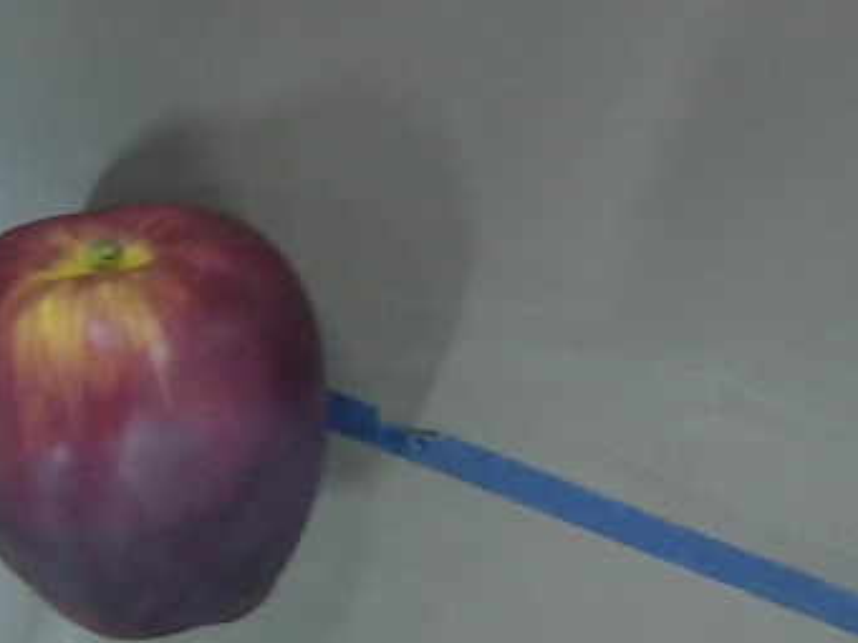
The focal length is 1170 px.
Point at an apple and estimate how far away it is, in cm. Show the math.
Location: (124, 374)
Opposite edges: (101, 209), (162, 634)
Size in pixels = √((162 − 101)² + (634 − 209)²) = 429 px
True size ≈ 8.4 cm
Depth = focal length × true size / size in pixels = 1170 × 8.4 / 429 = 22.9 cm
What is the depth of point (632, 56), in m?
0.241
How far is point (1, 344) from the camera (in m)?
0.211
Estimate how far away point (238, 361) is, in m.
0.215
